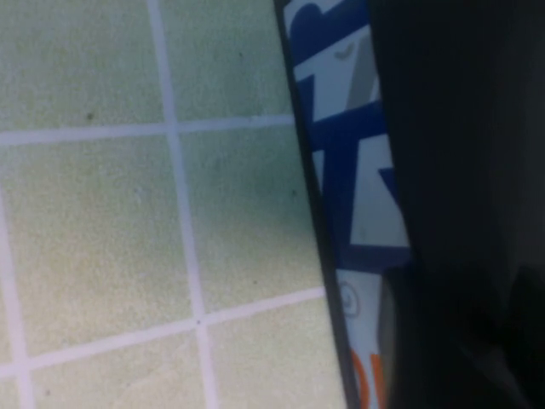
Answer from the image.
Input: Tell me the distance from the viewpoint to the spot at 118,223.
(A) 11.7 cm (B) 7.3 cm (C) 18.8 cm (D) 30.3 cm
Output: (A)
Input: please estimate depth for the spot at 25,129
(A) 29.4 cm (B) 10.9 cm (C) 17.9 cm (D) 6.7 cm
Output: (B)
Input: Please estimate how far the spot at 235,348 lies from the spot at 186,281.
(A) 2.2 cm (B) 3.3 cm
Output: (A)
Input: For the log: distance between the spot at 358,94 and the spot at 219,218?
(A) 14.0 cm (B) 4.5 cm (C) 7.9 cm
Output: (B)
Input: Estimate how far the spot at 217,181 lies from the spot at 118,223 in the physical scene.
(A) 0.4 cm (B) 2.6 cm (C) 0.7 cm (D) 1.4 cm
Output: (B)
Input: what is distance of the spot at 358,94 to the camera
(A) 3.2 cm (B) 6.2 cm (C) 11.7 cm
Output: (C)
